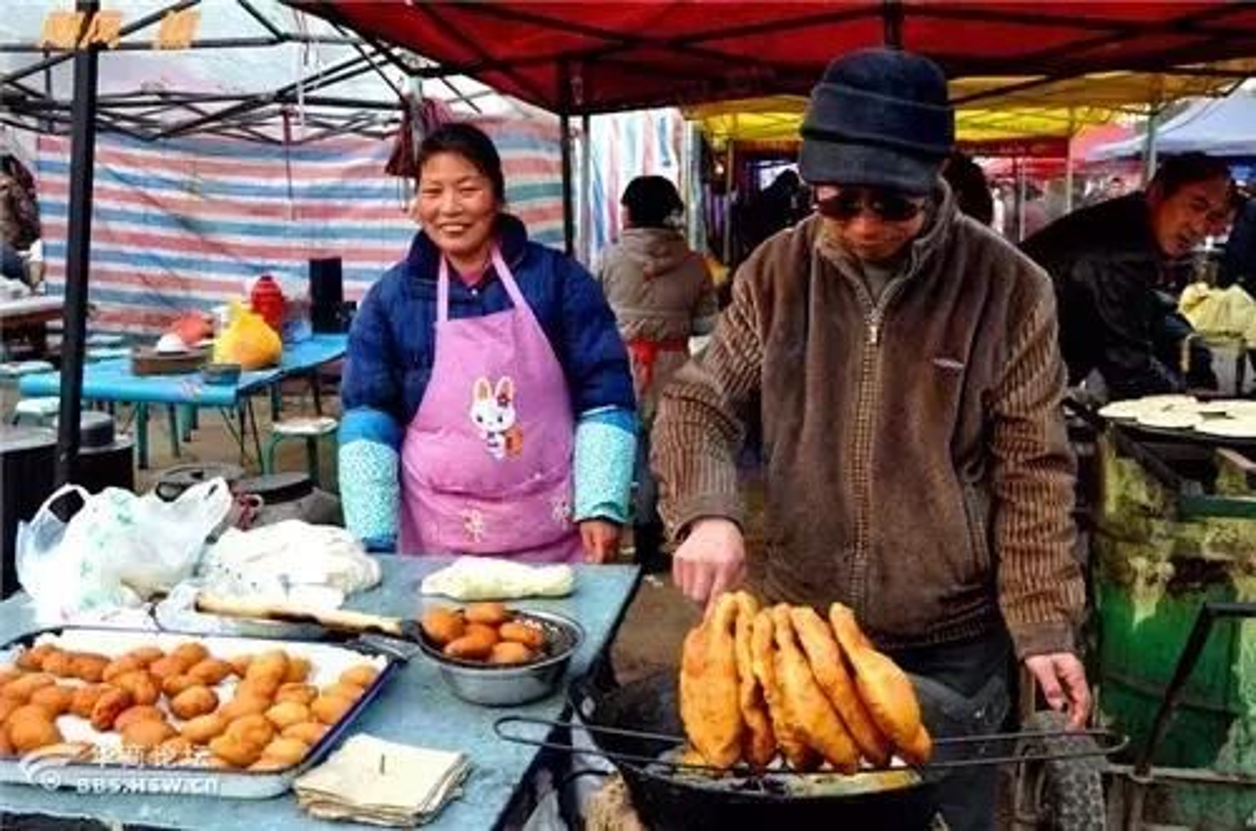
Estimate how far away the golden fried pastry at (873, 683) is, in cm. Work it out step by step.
Endpoints: (837, 603), (922, 763)
Real span ≈ 20.8 cm
Span in pixels = √((922 − 837)² + (763 − 603)²) = 181 px
Focal length ≈ 1270 px
Distance from the camera = focal length × real span ÷ span in pixels = 1270 × 20.8 ÷ 181 = 145.9 cm
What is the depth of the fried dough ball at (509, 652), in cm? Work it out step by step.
Endpoints: (490, 654), (536, 654)
Real span ≈ 6.9 cm
Span in pixels = 536 − 490 = 46 px
Distance from the camera = focal length × real span ÷ span in pixels = 1270 × 6.9 ÷ 46 = 190.5 cm
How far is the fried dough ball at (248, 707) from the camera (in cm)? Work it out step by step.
Endpoints: (218, 711), (271, 699)
Real span ≈ 7.2 cm
Span in pixels = √((271 − 218)² + (711 − 699)²) = 54 px
Distance from the camera = focal length × real span ÷ span in pixels = 1270 × 7.2 ÷ 54 = 169.3 cm
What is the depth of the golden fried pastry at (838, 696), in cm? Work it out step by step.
Endpoints: (799, 607), (876, 765)
Real span ≈ 20.5 cm
Span in pixels = √((876 − 799)² + (765 − 607)²) = 176 px
Distance from the camera = focal length × real span ÷ span in pixels = 1270 × 20.5 ÷ 176 = 147.9 cm
